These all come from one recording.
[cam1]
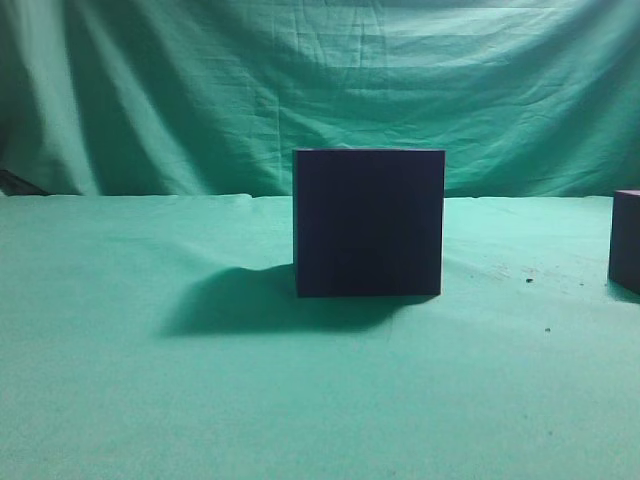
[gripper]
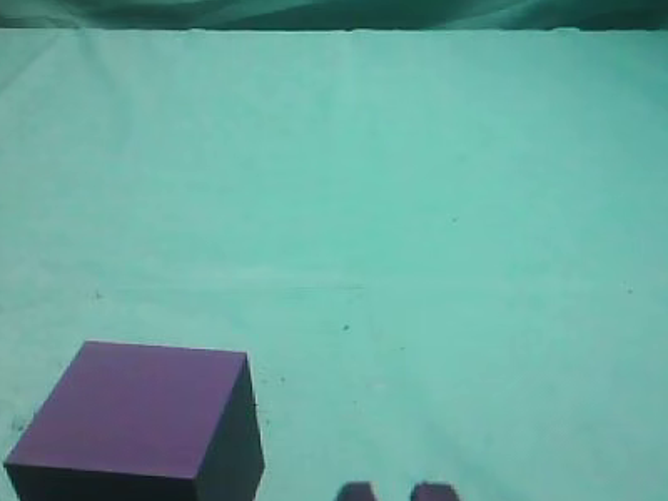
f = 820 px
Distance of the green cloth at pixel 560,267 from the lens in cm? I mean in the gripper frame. About 38.8 cm
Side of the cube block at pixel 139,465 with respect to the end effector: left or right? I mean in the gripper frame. Left
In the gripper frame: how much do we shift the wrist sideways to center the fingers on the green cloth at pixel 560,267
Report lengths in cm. Right: 8.6 cm
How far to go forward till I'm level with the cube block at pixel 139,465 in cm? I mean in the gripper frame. About 8.7 cm
